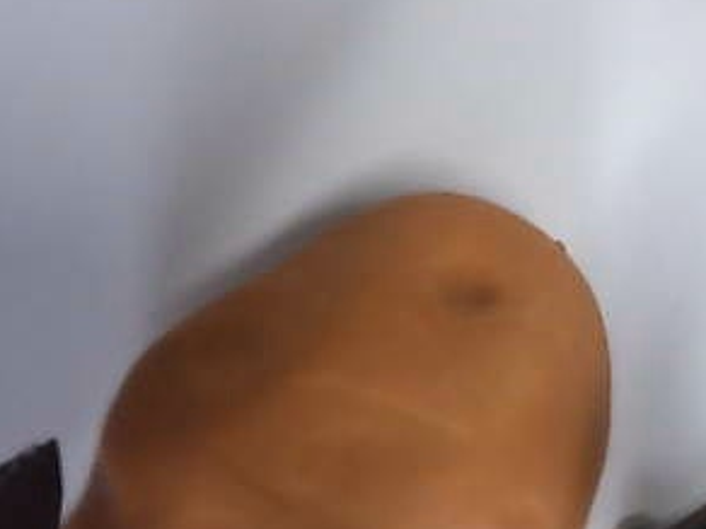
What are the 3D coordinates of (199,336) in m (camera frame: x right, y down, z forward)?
(-0.022, 0.010, 0.157)

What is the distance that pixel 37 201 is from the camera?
8.46 inches

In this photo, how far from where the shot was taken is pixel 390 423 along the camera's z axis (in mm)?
144

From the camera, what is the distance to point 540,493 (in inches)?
5.84

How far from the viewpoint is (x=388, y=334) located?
0.147 metres

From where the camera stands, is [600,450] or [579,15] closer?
[600,450]

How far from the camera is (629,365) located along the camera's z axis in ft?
0.653

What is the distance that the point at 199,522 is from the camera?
0.476 feet

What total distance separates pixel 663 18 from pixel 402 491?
0.108 meters

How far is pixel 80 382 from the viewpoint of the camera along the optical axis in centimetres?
21.3

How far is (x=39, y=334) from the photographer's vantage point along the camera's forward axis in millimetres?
214

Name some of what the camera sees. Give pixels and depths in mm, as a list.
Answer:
- potato (334,467): 143 mm

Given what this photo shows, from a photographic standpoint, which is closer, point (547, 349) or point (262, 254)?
point (547, 349)

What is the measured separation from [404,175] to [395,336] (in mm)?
63

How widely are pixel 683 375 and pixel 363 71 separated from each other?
82 mm

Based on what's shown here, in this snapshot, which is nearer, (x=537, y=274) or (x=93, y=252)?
(x=537, y=274)

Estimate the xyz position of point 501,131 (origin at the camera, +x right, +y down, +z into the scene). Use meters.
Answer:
(0.028, -0.025, 0.201)

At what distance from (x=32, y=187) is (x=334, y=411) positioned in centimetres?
9.8
